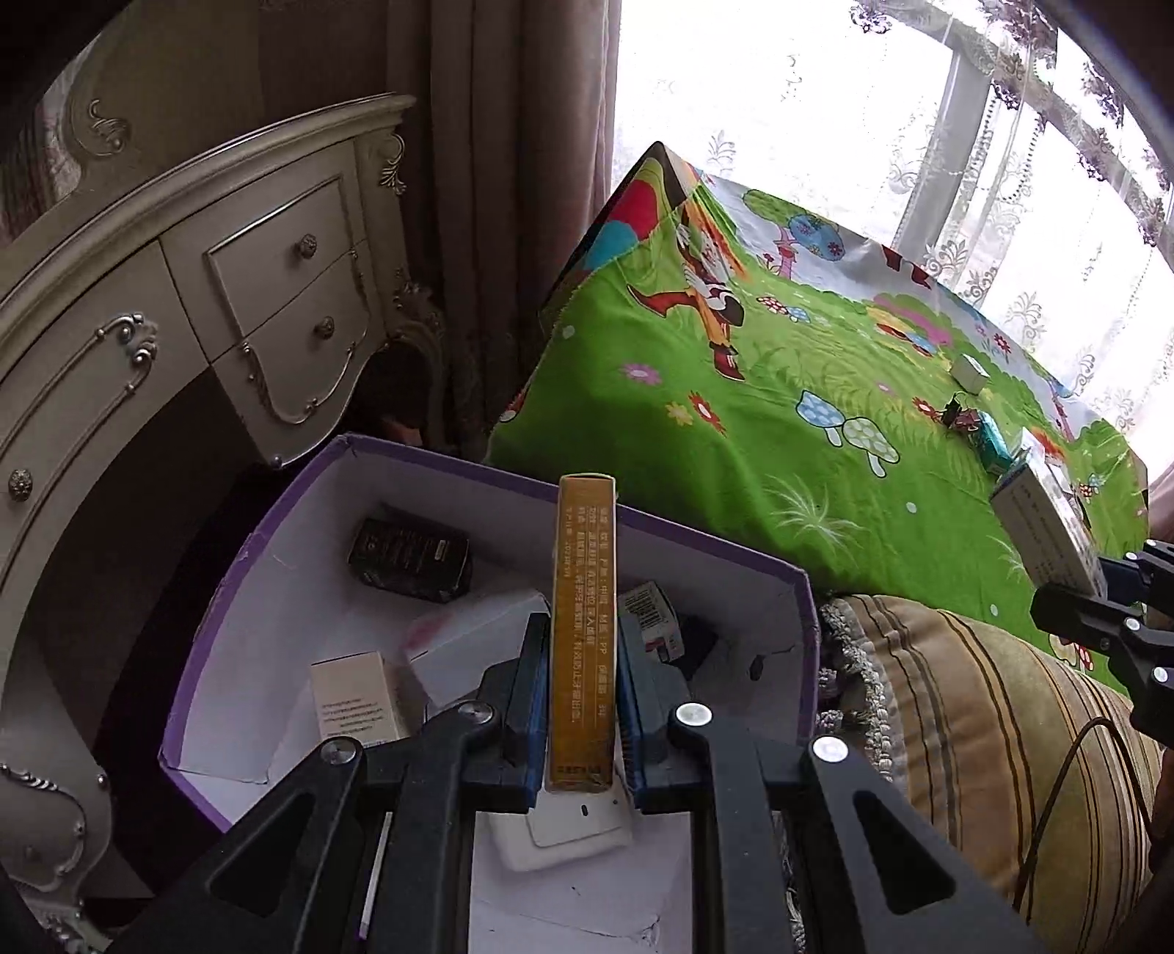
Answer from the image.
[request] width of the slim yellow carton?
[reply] 1.5 centimeters
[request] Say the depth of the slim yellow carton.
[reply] 10.2 centimeters
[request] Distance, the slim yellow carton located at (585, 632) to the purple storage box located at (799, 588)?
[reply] 17.4 centimeters
